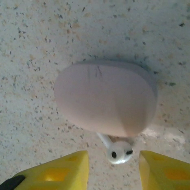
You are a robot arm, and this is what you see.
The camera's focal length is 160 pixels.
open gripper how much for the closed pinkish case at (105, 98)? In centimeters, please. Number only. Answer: 4.1
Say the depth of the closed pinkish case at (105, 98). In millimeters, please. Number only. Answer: 84
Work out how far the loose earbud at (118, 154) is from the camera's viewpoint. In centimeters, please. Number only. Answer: 11.2
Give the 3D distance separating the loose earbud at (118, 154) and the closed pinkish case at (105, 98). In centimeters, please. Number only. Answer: 4.8
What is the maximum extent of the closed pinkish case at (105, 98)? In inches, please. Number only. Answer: 2.3
